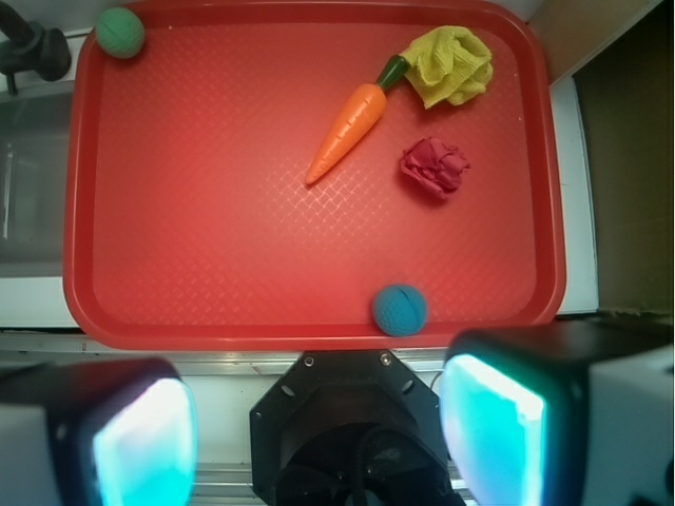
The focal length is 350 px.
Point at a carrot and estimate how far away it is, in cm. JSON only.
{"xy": [348, 131], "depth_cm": 27.8}
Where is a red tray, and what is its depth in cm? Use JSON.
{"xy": [212, 317], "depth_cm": 28.5}
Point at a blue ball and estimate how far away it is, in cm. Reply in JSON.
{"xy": [400, 308], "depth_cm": 25.9}
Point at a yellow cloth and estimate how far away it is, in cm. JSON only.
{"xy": [452, 65], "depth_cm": 26.1}
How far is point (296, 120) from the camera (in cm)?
29.7
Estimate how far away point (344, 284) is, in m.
0.289
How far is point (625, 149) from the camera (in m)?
0.265
